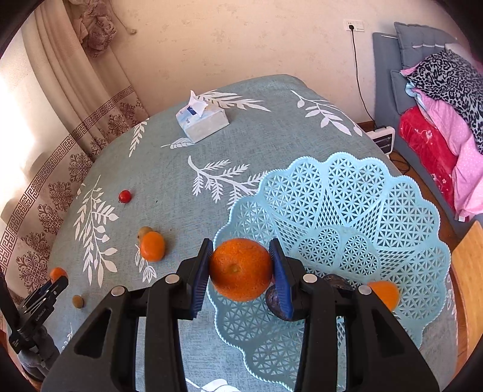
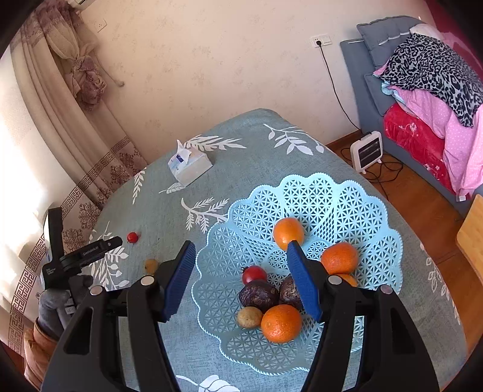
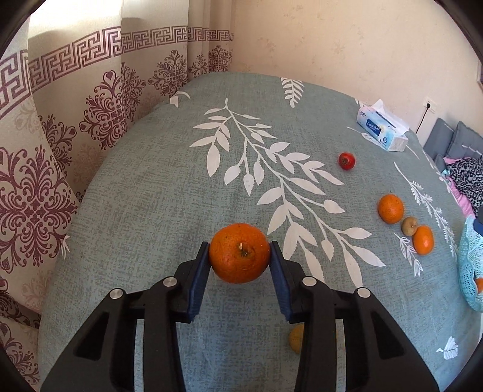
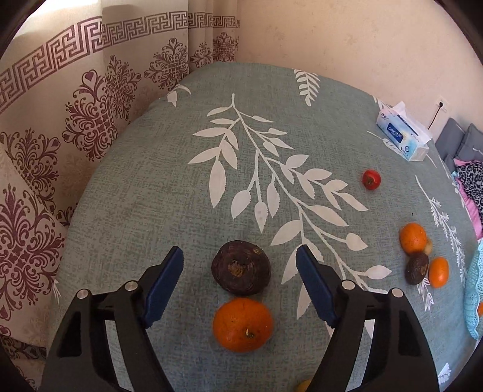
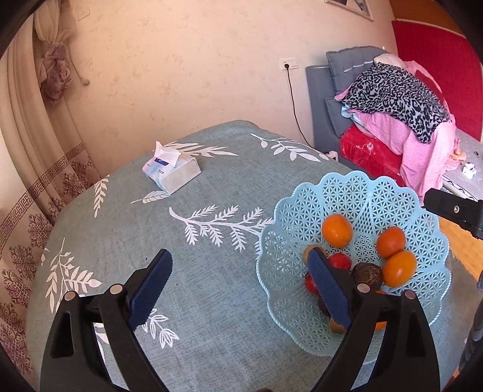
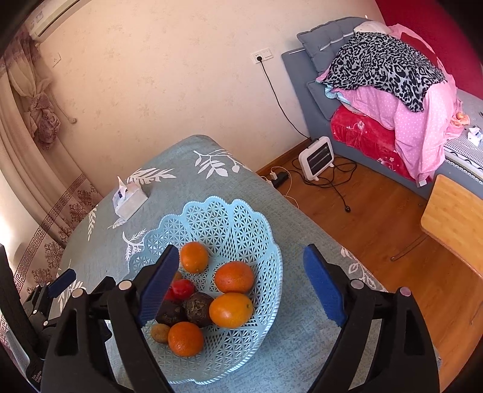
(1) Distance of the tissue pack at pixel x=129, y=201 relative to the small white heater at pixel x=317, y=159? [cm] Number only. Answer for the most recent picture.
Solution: 118.7
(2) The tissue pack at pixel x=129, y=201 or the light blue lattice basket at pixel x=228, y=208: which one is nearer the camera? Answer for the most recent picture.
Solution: light blue lattice basket
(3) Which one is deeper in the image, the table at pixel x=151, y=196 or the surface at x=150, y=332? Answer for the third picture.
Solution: table at pixel x=151, y=196
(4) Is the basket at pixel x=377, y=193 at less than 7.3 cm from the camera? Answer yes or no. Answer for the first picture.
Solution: No
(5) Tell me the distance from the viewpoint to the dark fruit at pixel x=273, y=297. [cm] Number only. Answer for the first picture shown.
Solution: 13.5
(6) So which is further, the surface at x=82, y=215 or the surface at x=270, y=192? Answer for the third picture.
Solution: surface at x=270, y=192
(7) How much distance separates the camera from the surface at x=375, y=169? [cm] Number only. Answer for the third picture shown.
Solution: 25.6
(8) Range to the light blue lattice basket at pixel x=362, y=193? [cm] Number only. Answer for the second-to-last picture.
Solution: 20.6
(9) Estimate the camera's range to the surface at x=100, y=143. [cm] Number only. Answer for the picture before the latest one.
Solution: 87.4
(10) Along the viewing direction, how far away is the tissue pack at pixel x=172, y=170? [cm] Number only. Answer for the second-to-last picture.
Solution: 35.0
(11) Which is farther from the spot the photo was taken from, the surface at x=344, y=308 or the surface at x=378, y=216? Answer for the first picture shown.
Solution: surface at x=378, y=216
